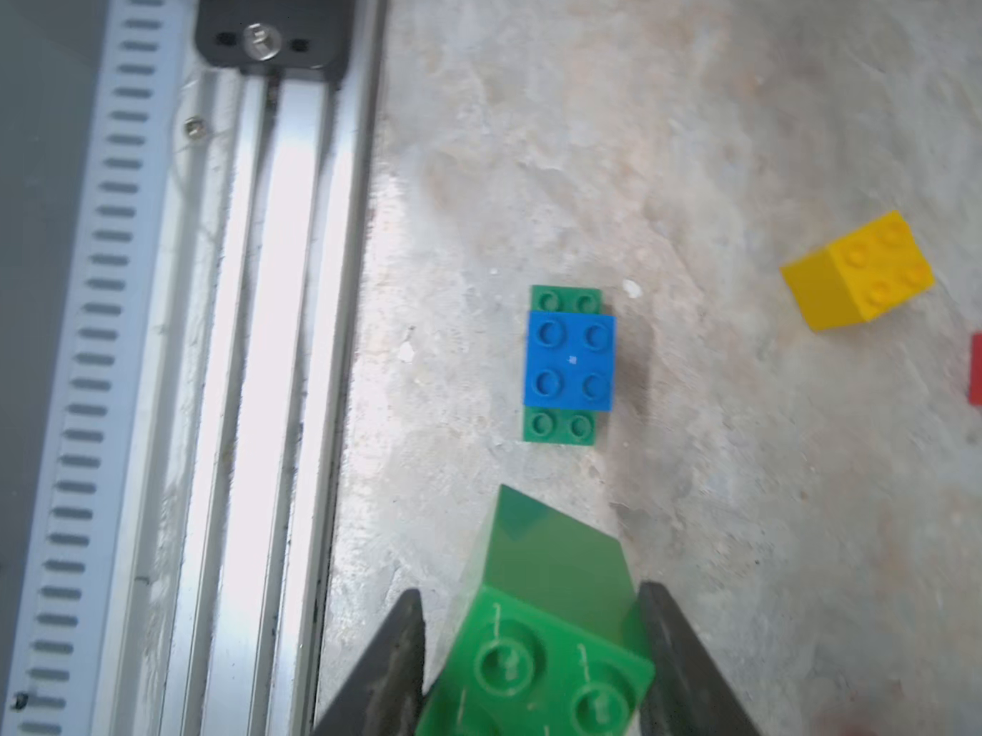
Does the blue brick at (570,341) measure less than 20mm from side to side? No.
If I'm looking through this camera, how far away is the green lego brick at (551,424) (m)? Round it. About 0.20m.
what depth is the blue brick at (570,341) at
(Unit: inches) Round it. About 7in.
